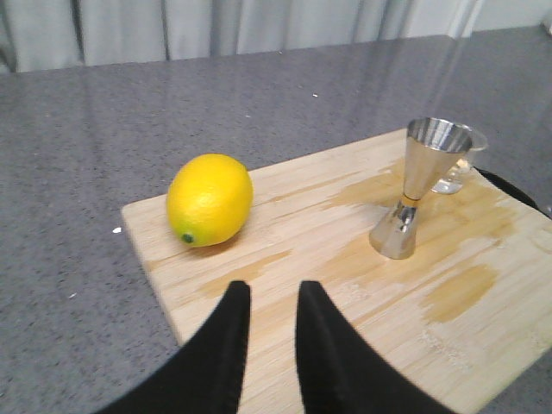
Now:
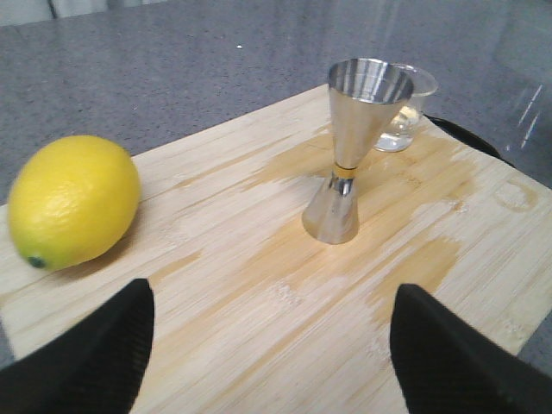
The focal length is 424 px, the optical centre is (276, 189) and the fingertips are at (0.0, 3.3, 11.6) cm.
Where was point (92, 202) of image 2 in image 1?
[229, 201]
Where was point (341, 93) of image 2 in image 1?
[416, 141]
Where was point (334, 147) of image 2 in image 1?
[404, 181]
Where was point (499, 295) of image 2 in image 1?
[528, 314]
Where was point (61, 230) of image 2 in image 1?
[208, 217]
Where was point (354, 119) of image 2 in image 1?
[424, 161]
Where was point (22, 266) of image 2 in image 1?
[165, 244]
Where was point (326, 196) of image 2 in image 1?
[391, 220]
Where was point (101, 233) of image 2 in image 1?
[231, 224]
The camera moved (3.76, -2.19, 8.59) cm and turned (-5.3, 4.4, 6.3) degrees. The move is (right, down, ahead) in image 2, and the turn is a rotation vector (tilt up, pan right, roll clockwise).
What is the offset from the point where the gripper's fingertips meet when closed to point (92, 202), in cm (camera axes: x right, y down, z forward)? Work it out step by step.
Match in image 1: (229, 201)
Lens distortion: small
Without the rotation = (229, 201) rotated by (5.3, -4.4, -6.3) degrees = (195, 169)
Shift in x = 195 − 92 = 103 px
Pixels from centre = 195 − 276 = -81 px
Depth = (focal length × move right − pixels from centre × move ahead) / shift = (424 × 3.76 − (-81) × 8.59) / 103 = (1594.24 − (-695.79)) / 103 = 2290.03 / 103 = 22.2 cm
Right of the camera = (x − centre x) × depth / focal length = (92 − 276) × 22.2 / 424 = -9.6 cm
Down from the camera = (y − centre y) × depth / focal length = (202 − 189) × 22.2 / 424 = 0.7 cm
Offset = (right, down, depth) − fingertips = (-9.6, 0.7, 22.2) − (0.0, 3.3, 11.6) = (-9.6, -2.6, 10.6) cm
Would the fingertips close on that exact spot? no
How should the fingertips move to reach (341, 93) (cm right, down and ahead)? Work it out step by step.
Match in image 1: (416, 141)
Lens distortion: small
Without the rotation = (416, 141) rotated by (5.3, -4.4, -6.3) degrees = (375, 89)
Shift in x = 375 − 341 = 34 px
Pixels from centre = 375 − 276 = 99 px
Depth = (focal length × move right − pixels from centre × move ahead) / shift = (424 × 3.76 − 99 × 8.59) / 34 = (1594.24 − 850.41) / 34 = 743.83 / 34 = 21.9 cm
Right of the camera = (x − centre x) × depth / focal length = (341 − 276) × 21.9 / 424 = 3.4 cm
Down from the camera = (y − centre y) × depth / focal length = (93 − 189) × 21.9 / 424 = -5.0 cm
Offset = (right, down, depth) − fingertips = (3.4, -5.0, 21.9) − (0.0, 3.3, 11.6) = (3.4, -8.3, 10.3) cm
Would the fingertips close on that exact spot? no
